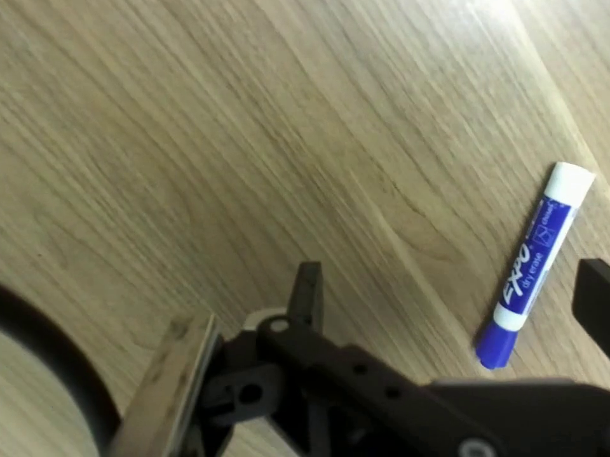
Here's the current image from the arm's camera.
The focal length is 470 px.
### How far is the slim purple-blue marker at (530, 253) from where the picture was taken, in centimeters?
About 24.5 centimeters.

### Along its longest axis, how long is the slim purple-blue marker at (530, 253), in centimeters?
About 12.5 centimeters.

